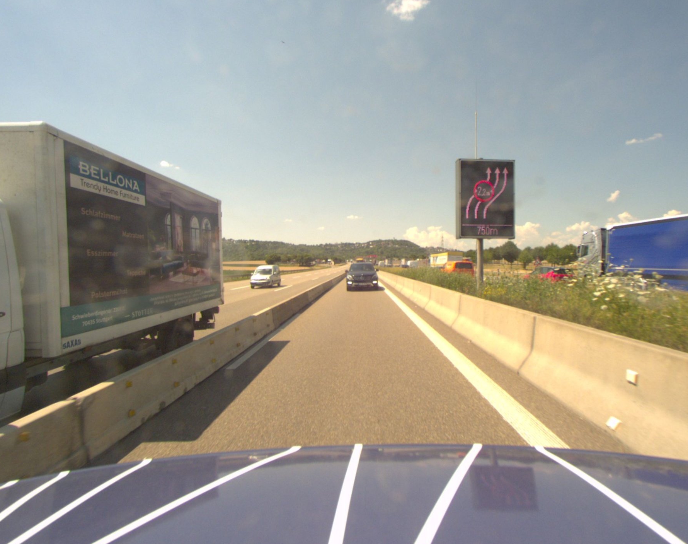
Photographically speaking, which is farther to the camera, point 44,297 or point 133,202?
point 133,202

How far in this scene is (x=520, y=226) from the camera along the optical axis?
10.5 meters

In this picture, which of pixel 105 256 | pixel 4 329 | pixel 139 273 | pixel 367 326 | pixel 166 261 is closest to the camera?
pixel 4 329

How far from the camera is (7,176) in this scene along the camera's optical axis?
3.60 m

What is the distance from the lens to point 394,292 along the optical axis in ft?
65.4

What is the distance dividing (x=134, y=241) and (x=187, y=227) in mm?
1488

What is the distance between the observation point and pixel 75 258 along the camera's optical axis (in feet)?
12.5

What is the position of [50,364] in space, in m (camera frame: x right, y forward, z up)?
(-2.88, 3.62, -0.91)

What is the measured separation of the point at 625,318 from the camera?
406cm

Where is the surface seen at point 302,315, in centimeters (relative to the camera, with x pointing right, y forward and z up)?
(-137, 1224, -149)

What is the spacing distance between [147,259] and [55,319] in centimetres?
157

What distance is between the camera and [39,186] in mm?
3567

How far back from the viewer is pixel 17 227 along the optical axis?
137 inches

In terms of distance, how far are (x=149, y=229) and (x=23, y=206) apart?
1.58 m

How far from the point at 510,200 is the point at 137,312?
10.3 metres

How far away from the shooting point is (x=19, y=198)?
3607 mm

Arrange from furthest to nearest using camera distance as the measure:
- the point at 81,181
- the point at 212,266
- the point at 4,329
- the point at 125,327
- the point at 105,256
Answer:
the point at 212,266 → the point at 125,327 → the point at 105,256 → the point at 81,181 → the point at 4,329

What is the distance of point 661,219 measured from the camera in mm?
16304

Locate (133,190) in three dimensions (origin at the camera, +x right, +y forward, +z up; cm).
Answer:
(-277, 479, 109)

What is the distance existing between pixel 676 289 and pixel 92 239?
22419mm

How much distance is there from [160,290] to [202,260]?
4.99 ft

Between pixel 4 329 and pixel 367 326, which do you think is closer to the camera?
pixel 4 329

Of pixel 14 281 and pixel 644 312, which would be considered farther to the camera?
pixel 644 312
